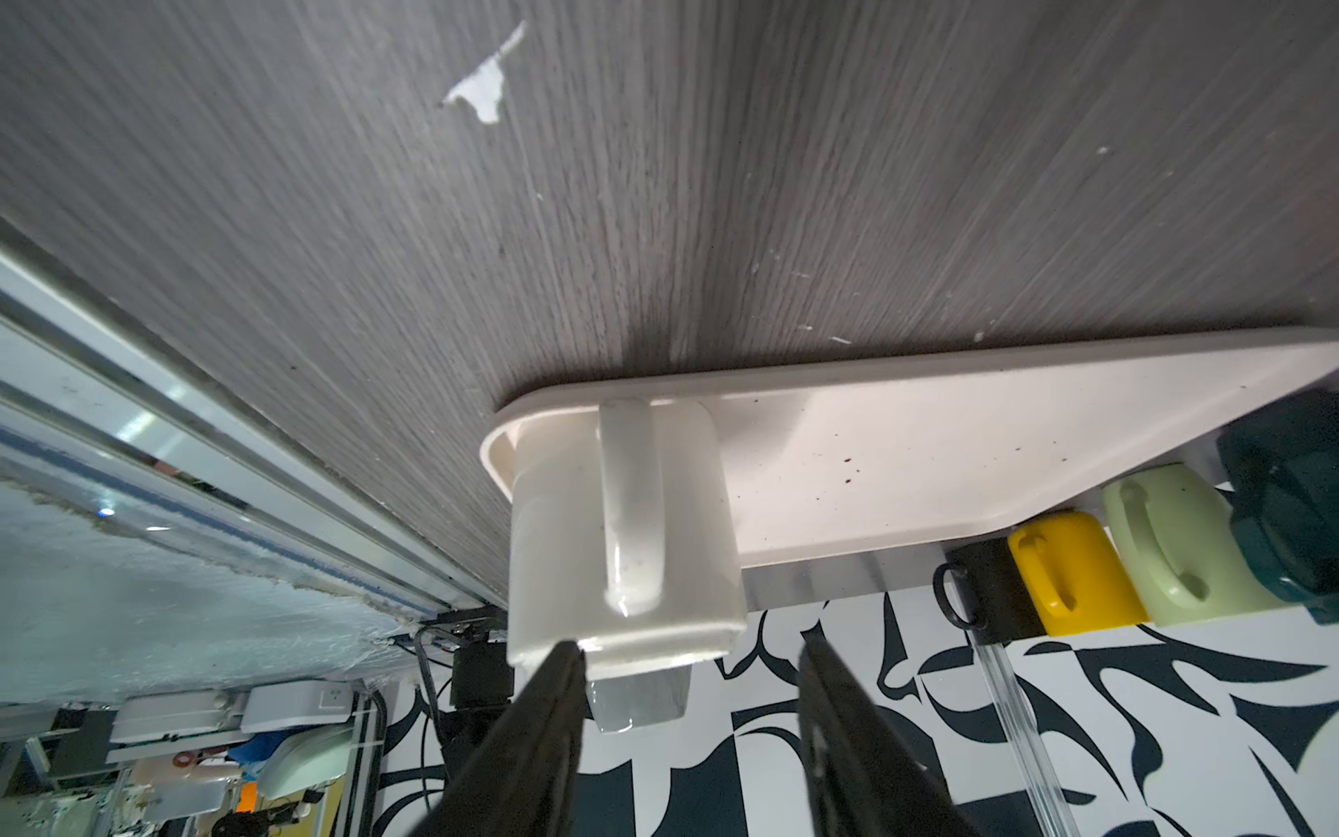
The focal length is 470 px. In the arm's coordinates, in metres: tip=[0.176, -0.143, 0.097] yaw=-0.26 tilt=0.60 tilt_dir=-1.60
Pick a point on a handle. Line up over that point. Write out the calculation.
Handle: pixel (630, 457)
Where the gripper would land: (633, 304)
Error right in the image ≈ -0.007 m
Error up in the image ≈ -0.014 m
Image right, in the arm's axes = (cos(yaw), sin(yaw)) = (cos(-0.26), sin(-0.26)) = (0.966, -0.257)
Image up, in the arm's axes = (-sin(yaw), cos(yaw)) = (0.257, 0.966)
Move = error right × image right + error up × image up = -0.007 × (0.966, -0.257) + (-0.014) × (0.257, 0.966) = (-0.010, -0.012) m
Target = tip + move = (0.176, -0.143) + (-0.010, -0.012) = (0.166, -0.155) m
Length of the move = √((-0.010)² + (-0.012)²) = 0.016 m
Already lined up (within 0.02 m)? 0.016 < 0.02, so yes
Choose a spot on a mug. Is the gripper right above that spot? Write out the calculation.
Mug: pixel (625, 556)
Where the gripper would land: (633, 304)
Error right in the image ≈ -0.011 m
Error up in the image ≈ -0.022 m
Image right, in the arm's axes = (cos(yaw), sin(yaw)) = (cos(-0.26), sin(-0.26)) = (0.966, -0.257)
Image up, in the arm's axes = (-sin(yaw), cos(yaw)) = (0.257, 0.966)
Move = error right × image right + error up × image up = -0.011 × (0.966, -0.257) + (-0.022) × (0.257, 0.966) = (-0.016, -0.018) m
Target = tip + move = (0.176, -0.143) + (-0.016, -0.018) = (0.160, -0.161) m
Length of the move = √((-0.016)² + (-0.018)²) = 0.024 m
Lined up (within 0.02 m)? 0.024 ≥ 0.02, so no
